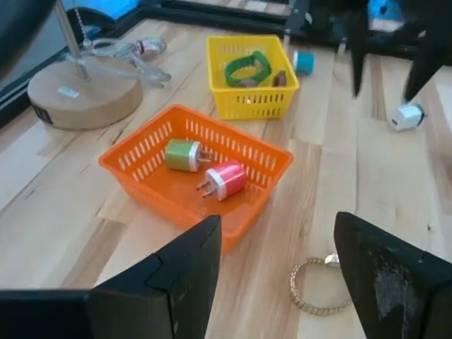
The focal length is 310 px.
Q1. To the gripper's fingertips, which is closer: the pink charger or the small orange bin seen at (161, 179)?
A) the pink charger B) the small orange bin
A1. A

Q2. Measured against the yellow bin seen at (259, 103), does the small orange bin seen at (161, 179) sit left or right in the frame?
A) left B) right
A2. A

Q3. If the yellow bin seen at (259, 103) were slid to the small orange bin seen at (161, 179), which way would it move in the image, down or up?
A) up B) down
A3. B

